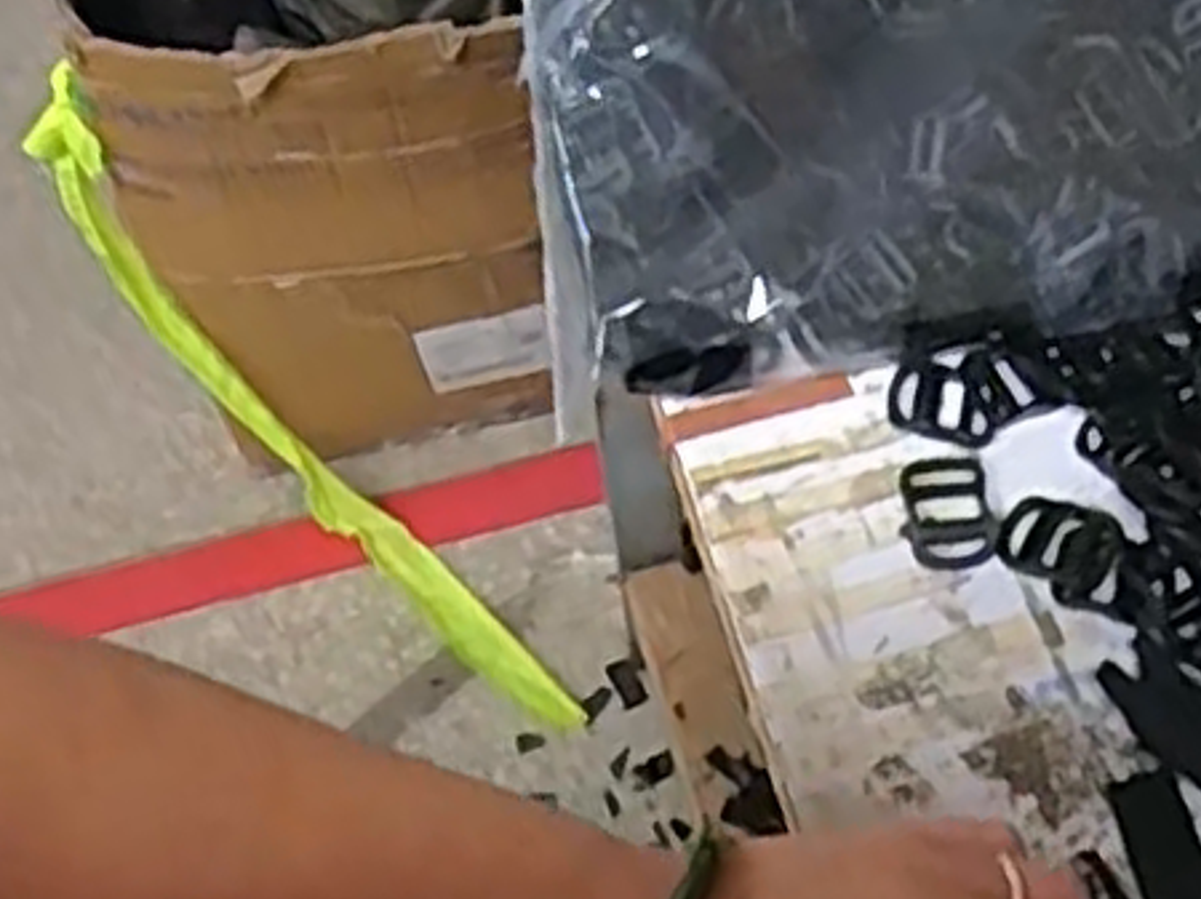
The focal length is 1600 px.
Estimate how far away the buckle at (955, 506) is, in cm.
50.5
